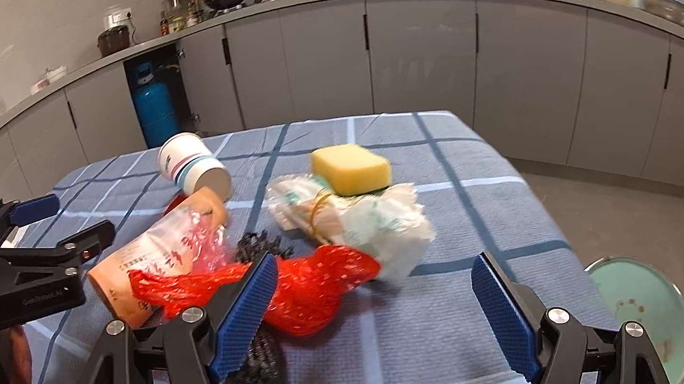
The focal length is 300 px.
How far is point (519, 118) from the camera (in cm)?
104.9
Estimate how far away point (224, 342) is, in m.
0.063
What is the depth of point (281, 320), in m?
0.146
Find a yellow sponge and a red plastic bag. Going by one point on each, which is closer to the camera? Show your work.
Yellow sponge: at (352, 169), depth ≈ 24.7 cm
Red plastic bag: at (312, 284), depth ≈ 15.9 cm
Comparison: 15.9 < 24.7
Closer to the camera: red plastic bag
